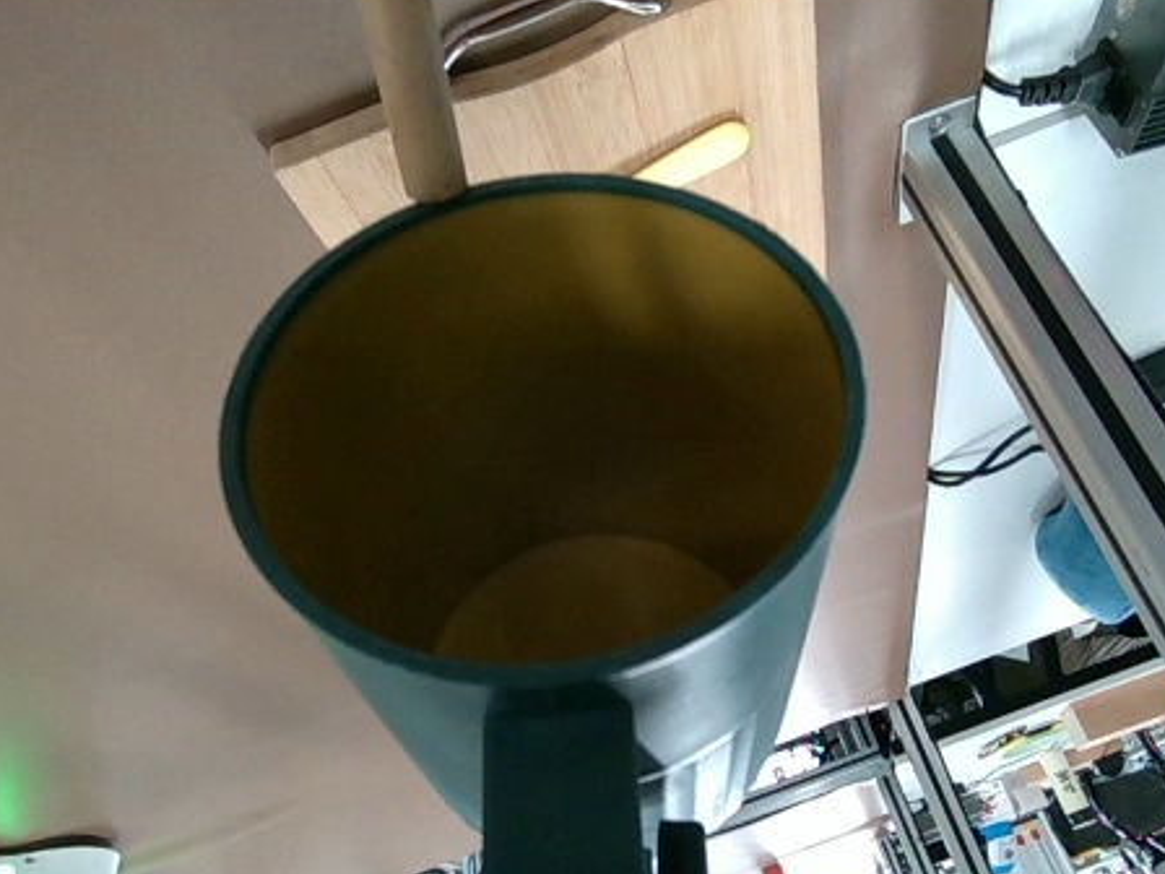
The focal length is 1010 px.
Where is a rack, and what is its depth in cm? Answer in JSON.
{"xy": [399, 32], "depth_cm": 12.5}
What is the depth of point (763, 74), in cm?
45.1
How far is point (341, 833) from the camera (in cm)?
134.0
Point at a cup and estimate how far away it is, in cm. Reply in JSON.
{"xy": [536, 474], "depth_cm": 17.1}
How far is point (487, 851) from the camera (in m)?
0.103
